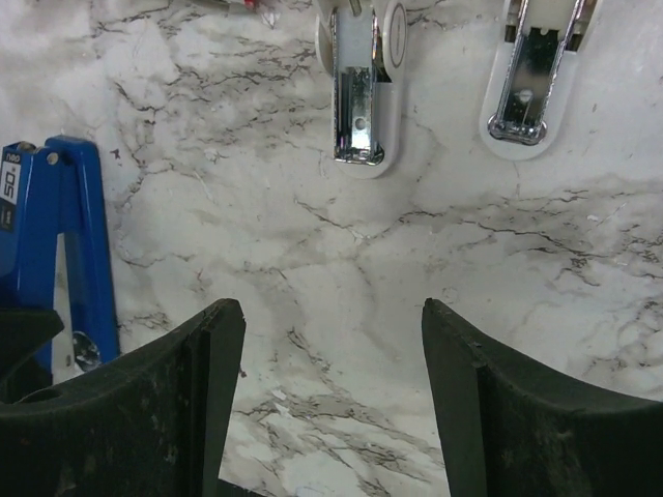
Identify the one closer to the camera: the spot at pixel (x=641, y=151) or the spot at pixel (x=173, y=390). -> spot at pixel (x=173, y=390)
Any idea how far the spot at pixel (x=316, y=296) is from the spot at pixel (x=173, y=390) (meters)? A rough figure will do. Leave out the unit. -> 0.13
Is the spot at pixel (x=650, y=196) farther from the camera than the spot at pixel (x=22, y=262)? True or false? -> false
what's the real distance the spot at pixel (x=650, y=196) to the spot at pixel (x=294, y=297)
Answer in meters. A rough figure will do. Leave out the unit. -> 0.16
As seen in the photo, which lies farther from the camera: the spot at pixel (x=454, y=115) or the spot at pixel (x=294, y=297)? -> spot at pixel (x=294, y=297)
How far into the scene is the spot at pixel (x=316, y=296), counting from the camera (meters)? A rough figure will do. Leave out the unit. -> 0.22
